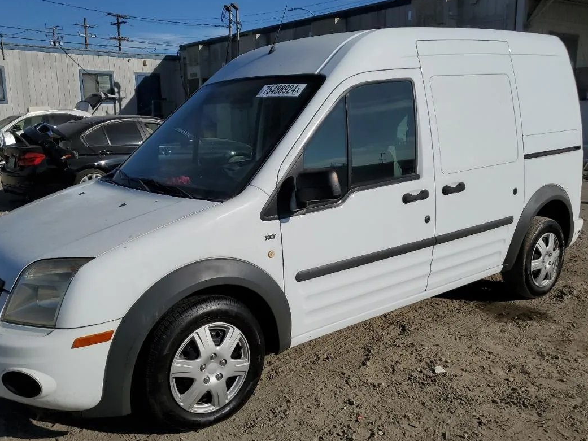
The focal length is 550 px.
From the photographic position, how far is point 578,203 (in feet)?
17.0

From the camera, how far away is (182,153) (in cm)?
366

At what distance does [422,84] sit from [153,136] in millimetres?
1942

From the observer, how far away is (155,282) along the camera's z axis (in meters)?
2.63

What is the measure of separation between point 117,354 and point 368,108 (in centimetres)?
208

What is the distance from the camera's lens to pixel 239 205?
290cm

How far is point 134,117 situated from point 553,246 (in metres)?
6.95

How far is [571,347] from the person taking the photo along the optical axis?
3.97m

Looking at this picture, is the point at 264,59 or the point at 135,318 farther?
the point at 264,59

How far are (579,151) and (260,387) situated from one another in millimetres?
3594

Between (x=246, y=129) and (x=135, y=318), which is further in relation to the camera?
(x=246, y=129)

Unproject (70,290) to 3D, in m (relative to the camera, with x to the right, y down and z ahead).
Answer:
(-1.02, 0.32, 2.46)

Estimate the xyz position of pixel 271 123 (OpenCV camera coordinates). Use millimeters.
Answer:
(-133, -581, 3283)

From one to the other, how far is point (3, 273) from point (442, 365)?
2.74 m

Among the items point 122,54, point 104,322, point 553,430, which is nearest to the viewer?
point 104,322

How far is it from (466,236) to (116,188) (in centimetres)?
249

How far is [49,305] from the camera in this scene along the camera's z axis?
2.51 m

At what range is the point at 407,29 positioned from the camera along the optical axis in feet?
12.6

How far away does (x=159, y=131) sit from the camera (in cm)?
402

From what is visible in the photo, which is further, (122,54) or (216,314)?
(122,54)

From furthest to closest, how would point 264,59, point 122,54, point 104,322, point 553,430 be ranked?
point 122,54, point 264,59, point 553,430, point 104,322

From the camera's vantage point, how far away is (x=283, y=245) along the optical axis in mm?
3034

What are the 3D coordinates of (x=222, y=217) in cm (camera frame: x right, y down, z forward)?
(-37, -1, 283)
